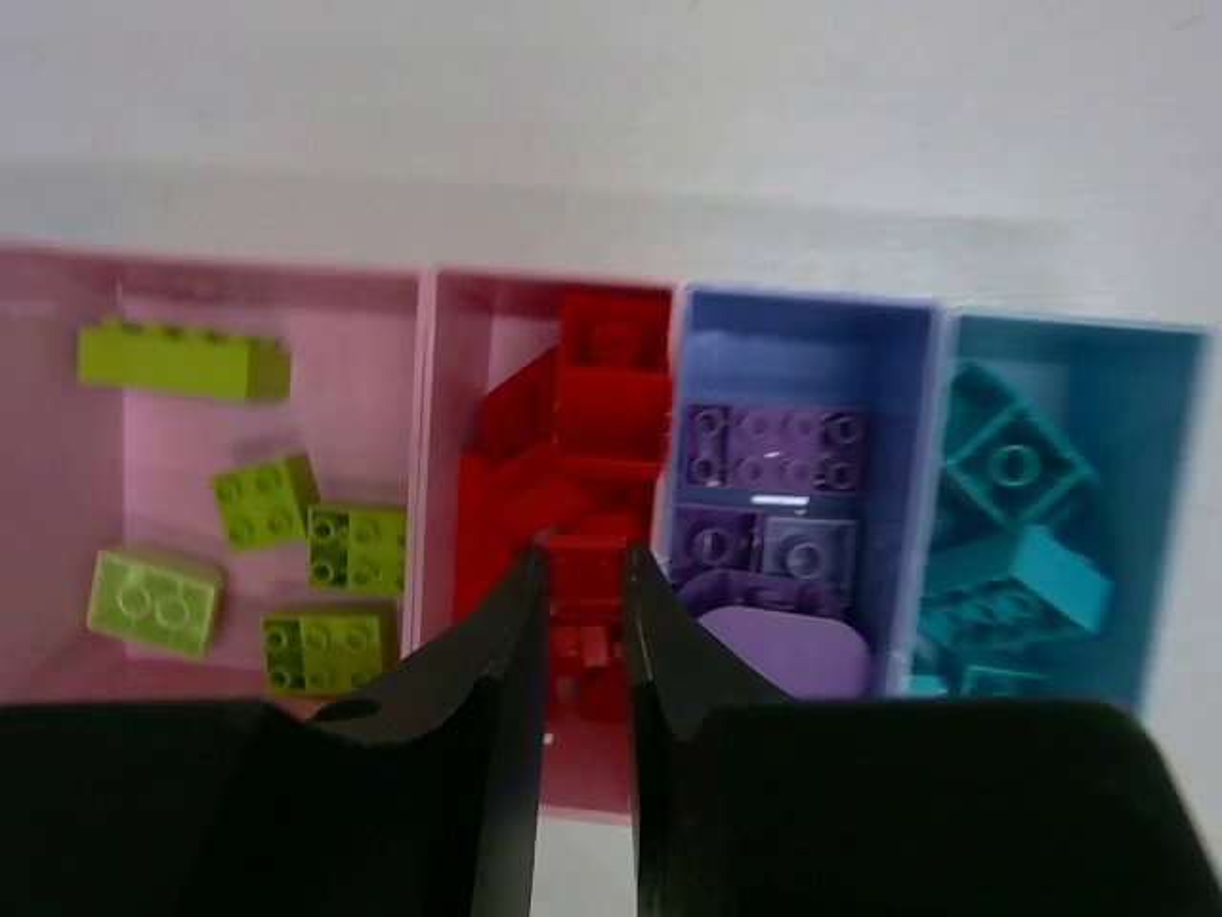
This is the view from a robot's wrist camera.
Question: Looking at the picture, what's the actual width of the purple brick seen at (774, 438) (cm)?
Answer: around 3.2cm

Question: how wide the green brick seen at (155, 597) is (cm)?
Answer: around 3.5cm

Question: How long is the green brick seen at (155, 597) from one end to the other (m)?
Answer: around 0.049m

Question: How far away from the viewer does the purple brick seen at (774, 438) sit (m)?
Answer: around 0.267m

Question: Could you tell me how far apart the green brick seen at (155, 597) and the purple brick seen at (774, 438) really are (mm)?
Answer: around 241mm

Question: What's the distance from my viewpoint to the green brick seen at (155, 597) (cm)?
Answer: around 28.7cm

